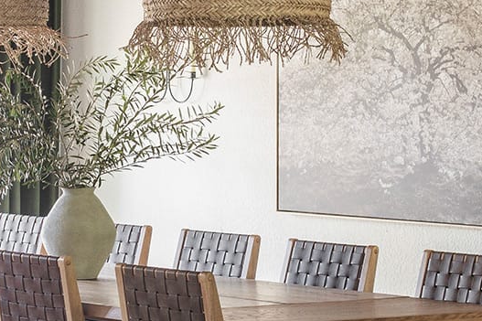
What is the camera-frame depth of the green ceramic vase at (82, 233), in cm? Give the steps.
Edges: (79, 187), (79, 279)
Actual size across the view: about 33.1 cm
Apparent size = 279 - 187 = 92 px
Focal length: about 1720 px
Depth = focal length * actual size / apparent size = 1720 * 33.1 / 92 = 618.8 cm
